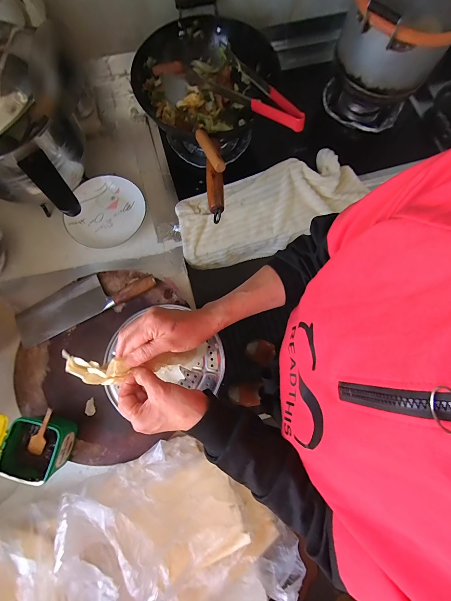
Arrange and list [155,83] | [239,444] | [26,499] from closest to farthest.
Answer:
[239,444]
[26,499]
[155,83]

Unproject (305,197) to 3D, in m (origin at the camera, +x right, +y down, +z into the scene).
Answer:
(0.208, -0.269, 0.705)

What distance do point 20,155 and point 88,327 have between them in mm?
344

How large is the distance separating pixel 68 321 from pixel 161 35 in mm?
707

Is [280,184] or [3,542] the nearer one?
[3,542]

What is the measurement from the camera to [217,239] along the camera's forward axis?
2.237 ft

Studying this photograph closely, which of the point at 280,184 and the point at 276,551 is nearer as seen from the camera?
the point at 276,551

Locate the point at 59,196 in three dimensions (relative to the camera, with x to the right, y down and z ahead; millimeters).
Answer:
(-286, -180, 468)

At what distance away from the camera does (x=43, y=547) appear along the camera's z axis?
0.480m

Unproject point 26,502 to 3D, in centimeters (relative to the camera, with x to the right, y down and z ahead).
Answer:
(-36.7, 37.2, 49.9)

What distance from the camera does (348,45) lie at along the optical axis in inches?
24.23

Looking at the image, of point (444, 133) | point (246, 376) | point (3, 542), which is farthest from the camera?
point (246, 376)

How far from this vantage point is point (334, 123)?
2.564ft

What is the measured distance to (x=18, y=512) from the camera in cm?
48.2

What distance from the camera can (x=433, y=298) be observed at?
0.188 m

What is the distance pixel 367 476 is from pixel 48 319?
2.081 feet

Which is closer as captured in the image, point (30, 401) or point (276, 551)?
point (276, 551)

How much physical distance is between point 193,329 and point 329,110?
787 millimetres

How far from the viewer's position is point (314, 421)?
11.00 inches

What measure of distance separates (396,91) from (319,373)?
2.504 feet

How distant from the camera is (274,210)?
2.285 feet

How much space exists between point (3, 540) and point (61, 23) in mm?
1128

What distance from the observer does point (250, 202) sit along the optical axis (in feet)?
2.320
